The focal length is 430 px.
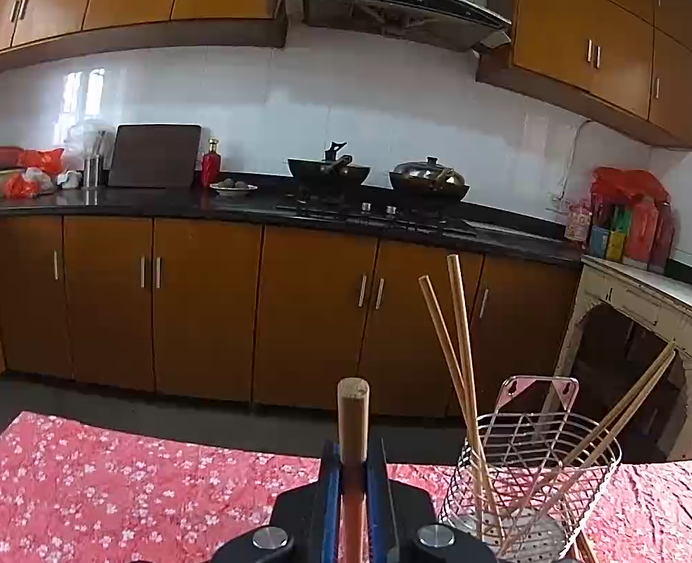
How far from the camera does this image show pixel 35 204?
131.9 centimetres

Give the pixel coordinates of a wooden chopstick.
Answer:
(353, 407)

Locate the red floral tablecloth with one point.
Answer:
(75, 519)

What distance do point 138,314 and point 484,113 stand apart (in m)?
1.69

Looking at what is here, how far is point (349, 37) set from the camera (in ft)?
5.67

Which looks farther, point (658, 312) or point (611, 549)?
point (658, 312)

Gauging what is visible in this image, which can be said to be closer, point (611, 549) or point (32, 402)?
point (611, 549)

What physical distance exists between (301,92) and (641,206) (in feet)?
5.28

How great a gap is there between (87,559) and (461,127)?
200.4cm

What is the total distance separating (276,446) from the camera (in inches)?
53.93

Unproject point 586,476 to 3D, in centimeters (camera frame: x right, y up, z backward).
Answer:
(31.1, -23.9, -45.0)

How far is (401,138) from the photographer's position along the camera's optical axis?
186.0 cm

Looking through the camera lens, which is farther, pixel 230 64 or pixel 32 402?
pixel 230 64

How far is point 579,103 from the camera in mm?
1667

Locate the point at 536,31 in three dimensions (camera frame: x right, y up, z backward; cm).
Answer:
(74.2, 103.5, -140.5)

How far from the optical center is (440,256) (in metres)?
1.43

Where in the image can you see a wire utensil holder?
[531, 492]

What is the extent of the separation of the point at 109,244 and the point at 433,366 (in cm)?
123.3

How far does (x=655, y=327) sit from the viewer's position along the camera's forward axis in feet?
3.24

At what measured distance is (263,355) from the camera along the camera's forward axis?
4.857 ft
